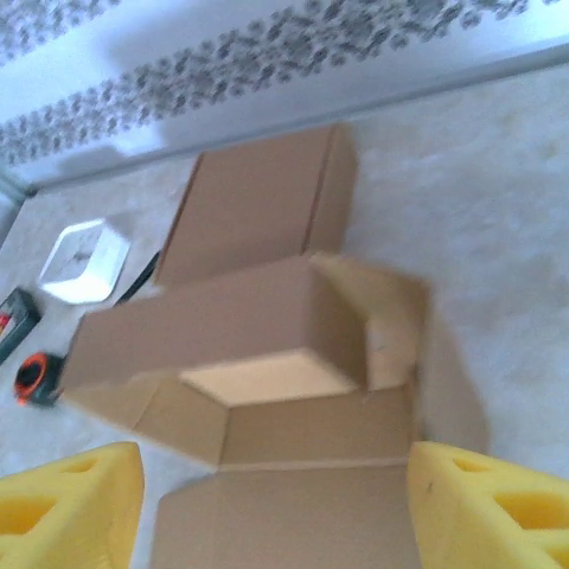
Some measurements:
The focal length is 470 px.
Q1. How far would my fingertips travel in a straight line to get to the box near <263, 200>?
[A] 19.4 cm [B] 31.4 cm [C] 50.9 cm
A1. B

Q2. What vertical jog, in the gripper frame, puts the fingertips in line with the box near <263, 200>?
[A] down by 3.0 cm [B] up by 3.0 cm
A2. A

